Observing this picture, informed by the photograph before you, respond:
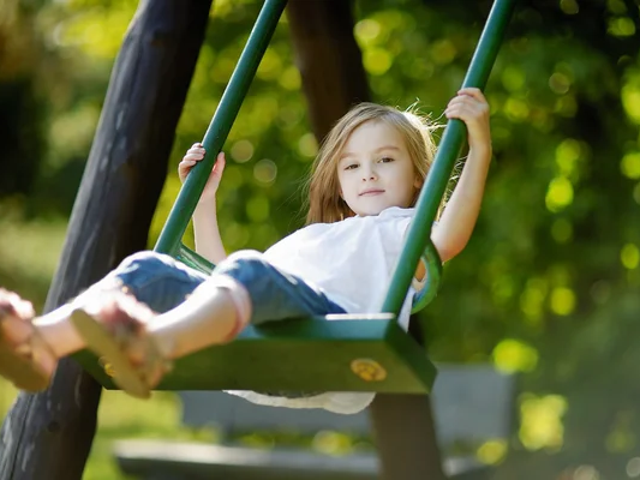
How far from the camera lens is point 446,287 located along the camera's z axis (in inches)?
558

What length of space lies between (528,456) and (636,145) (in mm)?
2166

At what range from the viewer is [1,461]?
21.1ft

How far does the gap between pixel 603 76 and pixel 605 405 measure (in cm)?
199

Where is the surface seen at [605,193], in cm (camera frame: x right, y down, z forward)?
(183, -30, 1270)

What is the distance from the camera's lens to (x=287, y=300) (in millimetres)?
4448

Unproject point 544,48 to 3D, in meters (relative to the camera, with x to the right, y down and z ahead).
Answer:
(1.27, -1.09, 11.23)

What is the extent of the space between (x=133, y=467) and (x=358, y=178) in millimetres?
6800

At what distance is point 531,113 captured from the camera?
43.5 ft

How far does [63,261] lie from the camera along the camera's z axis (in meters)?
6.69

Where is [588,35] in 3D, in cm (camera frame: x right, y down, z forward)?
(127, -97, 936)

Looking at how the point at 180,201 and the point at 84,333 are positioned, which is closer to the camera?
the point at 84,333

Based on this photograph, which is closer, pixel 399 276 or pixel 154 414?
pixel 399 276

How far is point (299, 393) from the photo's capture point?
5.41 metres

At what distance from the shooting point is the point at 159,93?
272 inches

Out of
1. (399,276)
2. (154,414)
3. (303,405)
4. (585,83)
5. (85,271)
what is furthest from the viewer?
(154,414)

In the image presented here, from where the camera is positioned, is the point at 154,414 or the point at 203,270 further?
the point at 154,414

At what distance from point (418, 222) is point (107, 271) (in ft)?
7.16

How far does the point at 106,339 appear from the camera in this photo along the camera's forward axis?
3648mm

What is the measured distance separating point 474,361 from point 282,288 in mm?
10284

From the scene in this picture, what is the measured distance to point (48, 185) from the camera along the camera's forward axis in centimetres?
2614

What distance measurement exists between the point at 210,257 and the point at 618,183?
666 centimetres

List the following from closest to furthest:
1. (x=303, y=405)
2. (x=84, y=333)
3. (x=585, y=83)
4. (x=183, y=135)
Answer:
(x=84, y=333) → (x=303, y=405) → (x=585, y=83) → (x=183, y=135)
